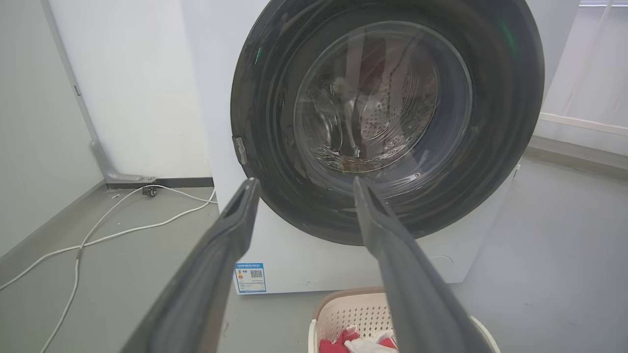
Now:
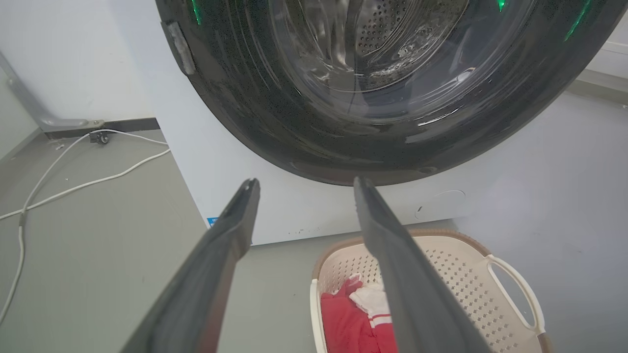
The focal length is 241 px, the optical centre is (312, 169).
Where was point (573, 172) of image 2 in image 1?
[570, 247]
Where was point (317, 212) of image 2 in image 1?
[322, 266]
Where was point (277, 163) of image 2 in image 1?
[293, 223]
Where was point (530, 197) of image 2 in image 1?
[525, 269]
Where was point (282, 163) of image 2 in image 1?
[296, 223]
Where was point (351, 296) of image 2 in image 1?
[346, 343]
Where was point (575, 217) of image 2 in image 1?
[570, 291]
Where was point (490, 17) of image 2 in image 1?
[443, 130]
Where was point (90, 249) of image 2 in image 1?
[130, 284]
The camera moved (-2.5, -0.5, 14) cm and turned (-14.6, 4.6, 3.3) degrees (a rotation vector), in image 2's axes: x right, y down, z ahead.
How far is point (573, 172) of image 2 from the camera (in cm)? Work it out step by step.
In image 1: (570, 247)
Lens distortion: too large to triangulate
Depth by eye ≈ 76.3 cm
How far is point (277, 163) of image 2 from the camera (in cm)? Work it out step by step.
In image 1: (293, 223)
Lens distortion: small
With the camera's turn undone = (293, 223) rotated by (14.6, -4.6, -3.3) degrees = (275, 162)
Disparity in x = 275 - 277 = -2 px, too small to triangulate
Depth by eye ≈ 34.1 cm
